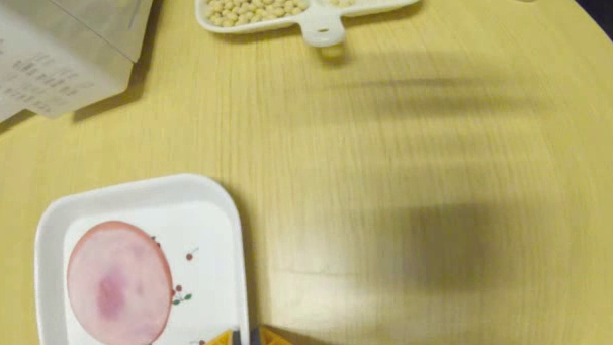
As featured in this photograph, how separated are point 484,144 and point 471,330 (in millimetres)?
104

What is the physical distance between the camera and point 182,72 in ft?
0.65

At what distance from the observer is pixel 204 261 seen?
0.15 metres

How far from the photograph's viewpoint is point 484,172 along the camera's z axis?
0.15 meters

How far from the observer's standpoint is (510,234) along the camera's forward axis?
0.447 feet

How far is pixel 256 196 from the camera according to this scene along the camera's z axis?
0.16 m

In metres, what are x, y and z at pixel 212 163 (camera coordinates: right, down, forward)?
(-0.051, -0.006, 0.172)

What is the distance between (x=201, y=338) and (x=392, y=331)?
3.75 inches

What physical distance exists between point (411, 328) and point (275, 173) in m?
0.11

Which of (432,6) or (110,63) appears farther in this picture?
(432,6)

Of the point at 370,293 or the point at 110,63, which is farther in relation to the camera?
the point at 110,63

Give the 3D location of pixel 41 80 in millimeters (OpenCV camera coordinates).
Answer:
(-161, -75, 146)

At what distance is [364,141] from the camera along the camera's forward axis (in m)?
0.16

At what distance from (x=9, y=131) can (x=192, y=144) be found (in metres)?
0.24

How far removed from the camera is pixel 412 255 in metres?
0.14

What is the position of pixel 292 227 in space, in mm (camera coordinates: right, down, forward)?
(-6, 30, 154)

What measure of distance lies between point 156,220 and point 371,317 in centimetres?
12.6

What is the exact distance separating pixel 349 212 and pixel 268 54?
0.395 feet

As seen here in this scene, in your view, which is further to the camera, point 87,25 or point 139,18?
point 139,18

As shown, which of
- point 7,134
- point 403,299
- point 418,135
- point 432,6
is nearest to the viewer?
point 403,299

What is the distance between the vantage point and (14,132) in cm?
22.2

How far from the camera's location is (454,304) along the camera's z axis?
13.0 centimetres

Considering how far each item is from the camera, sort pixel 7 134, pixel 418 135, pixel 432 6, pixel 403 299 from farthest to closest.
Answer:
pixel 7 134
pixel 432 6
pixel 418 135
pixel 403 299
